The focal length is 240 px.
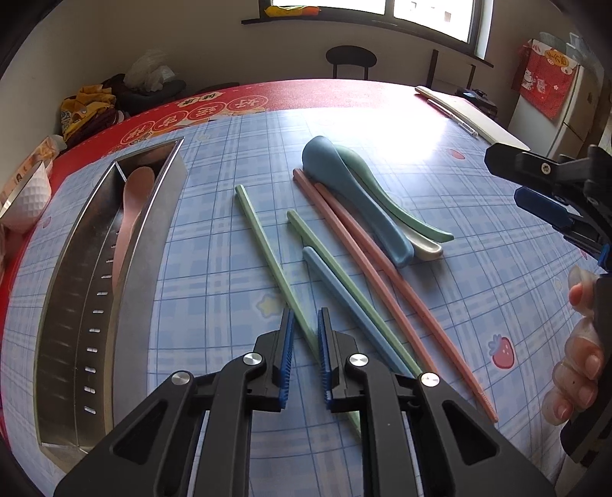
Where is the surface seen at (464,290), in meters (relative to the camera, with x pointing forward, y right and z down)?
(0.139, 0.114, 0.026)

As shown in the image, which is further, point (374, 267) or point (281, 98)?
point (281, 98)

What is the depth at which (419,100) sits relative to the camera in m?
0.37

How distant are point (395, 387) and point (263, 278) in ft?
0.34

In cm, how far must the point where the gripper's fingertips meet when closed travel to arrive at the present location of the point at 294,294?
1.6

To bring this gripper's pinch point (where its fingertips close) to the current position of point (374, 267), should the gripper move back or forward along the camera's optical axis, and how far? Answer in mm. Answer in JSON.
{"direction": "forward", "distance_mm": 19}

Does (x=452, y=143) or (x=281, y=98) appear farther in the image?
(x=281, y=98)

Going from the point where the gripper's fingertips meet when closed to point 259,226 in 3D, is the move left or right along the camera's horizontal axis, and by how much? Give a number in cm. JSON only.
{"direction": "left", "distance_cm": 3.2}

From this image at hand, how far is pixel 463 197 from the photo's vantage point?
19.6 cm

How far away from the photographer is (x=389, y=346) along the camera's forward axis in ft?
0.38

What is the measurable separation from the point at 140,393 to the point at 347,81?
606 millimetres

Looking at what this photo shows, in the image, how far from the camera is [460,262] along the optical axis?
15.2 centimetres

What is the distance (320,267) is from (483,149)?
1.160 ft

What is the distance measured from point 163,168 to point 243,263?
0.350 feet

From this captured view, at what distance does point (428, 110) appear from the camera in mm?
340

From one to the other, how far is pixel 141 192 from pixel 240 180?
0.10m

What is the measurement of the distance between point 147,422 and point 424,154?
320 millimetres

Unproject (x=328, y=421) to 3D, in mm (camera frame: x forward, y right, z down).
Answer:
(99, 13, 87)

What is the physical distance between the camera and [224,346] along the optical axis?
0.12 metres

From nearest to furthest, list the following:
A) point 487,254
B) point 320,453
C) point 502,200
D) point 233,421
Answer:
point 233,421 < point 320,453 < point 487,254 < point 502,200

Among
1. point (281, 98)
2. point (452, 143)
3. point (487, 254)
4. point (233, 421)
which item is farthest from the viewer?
point (281, 98)

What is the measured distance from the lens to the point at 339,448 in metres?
0.09

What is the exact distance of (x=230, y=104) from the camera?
0.34 m

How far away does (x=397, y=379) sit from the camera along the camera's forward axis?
70 mm

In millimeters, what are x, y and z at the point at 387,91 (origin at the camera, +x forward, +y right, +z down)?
(392, 179, -349)

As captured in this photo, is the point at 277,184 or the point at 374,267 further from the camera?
the point at 277,184

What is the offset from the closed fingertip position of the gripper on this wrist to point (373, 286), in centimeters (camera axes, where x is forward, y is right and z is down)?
(1.1, 4.4, -1.5)
